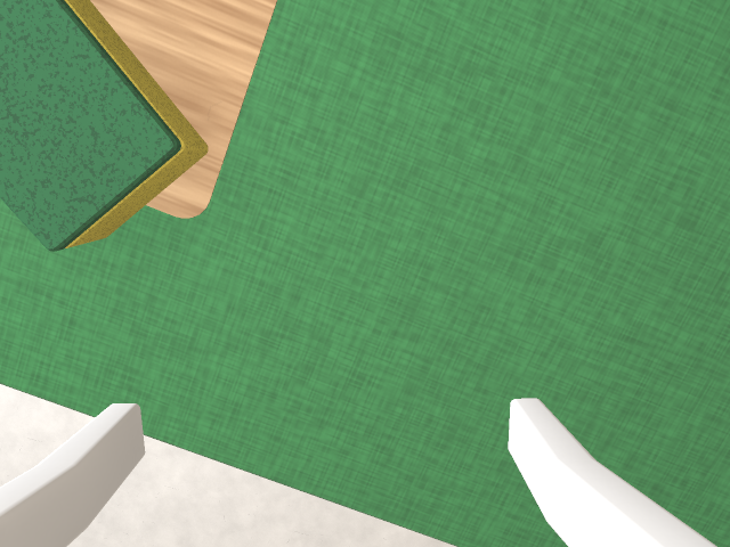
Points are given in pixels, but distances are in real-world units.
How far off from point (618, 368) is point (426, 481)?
0.337 feet

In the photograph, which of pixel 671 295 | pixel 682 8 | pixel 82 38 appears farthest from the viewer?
pixel 671 295

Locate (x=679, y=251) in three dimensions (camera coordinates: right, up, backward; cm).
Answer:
(13.5, 1.0, -21.4)

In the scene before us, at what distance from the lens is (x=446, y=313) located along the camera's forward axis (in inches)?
8.67

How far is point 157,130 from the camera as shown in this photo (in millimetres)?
168

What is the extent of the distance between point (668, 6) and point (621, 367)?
0.150 metres

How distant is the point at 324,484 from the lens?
238mm

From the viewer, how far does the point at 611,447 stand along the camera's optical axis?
0.233 meters

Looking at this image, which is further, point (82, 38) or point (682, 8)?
point (682, 8)

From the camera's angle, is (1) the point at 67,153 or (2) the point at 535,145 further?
(2) the point at 535,145

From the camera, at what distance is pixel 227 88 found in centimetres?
20.0

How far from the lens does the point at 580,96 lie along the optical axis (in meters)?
0.201

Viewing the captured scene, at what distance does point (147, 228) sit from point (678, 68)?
0.227m

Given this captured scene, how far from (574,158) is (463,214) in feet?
0.165

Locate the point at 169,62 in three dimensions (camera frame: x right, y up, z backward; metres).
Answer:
(-0.078, 0.084, -0.199)

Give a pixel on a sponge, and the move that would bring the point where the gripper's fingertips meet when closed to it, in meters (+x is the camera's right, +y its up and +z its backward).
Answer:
[81, 124], offset (-0.085, 0.089, -0.043)

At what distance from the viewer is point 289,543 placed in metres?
1.190

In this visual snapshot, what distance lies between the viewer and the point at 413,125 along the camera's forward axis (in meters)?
0.204
